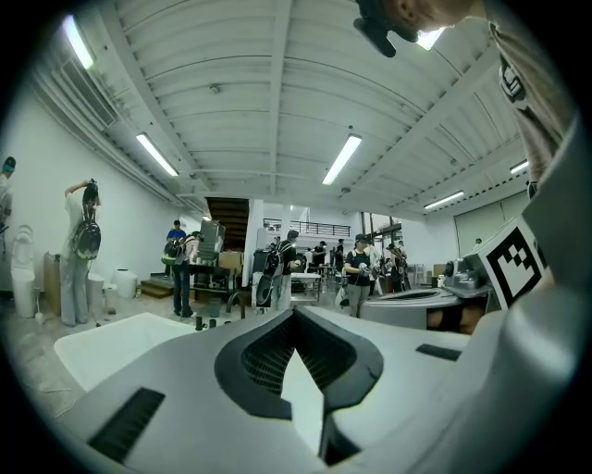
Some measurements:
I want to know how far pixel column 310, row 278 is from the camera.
Roughly 2992 mm
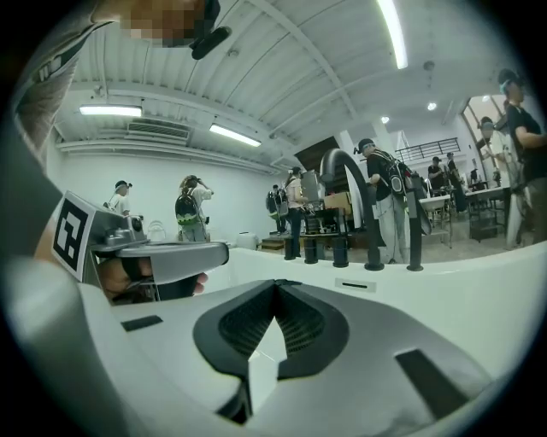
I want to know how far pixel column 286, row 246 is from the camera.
Roughly 479 mm
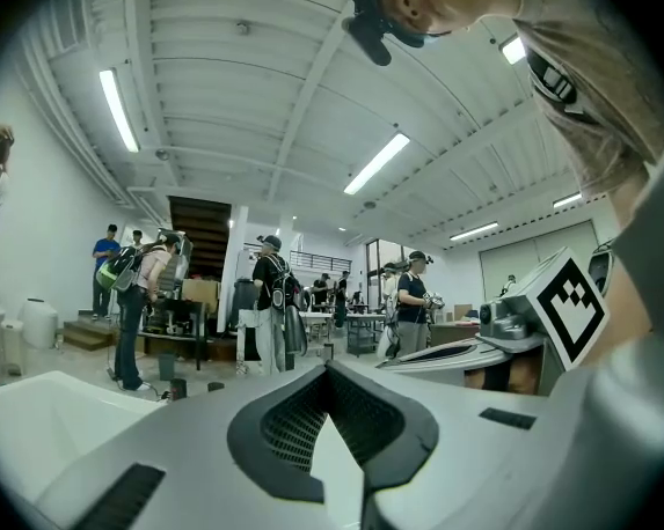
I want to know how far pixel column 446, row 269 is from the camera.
Roughly 5240 mm
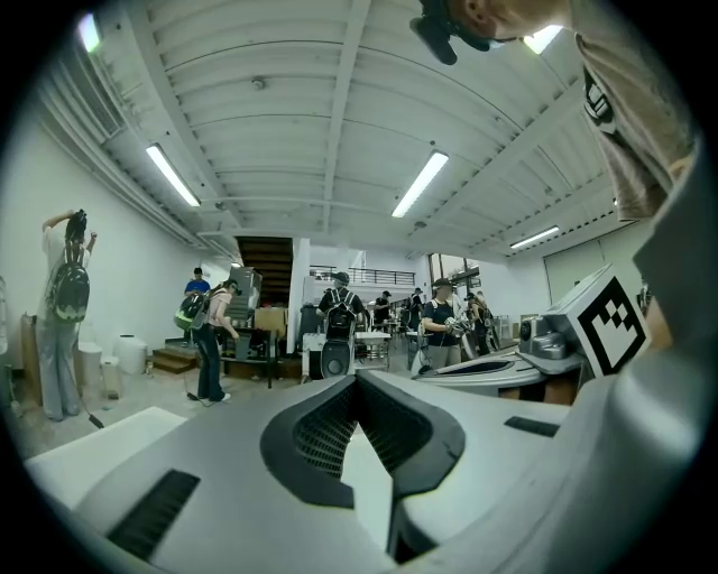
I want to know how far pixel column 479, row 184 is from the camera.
Roughly 1770 mm
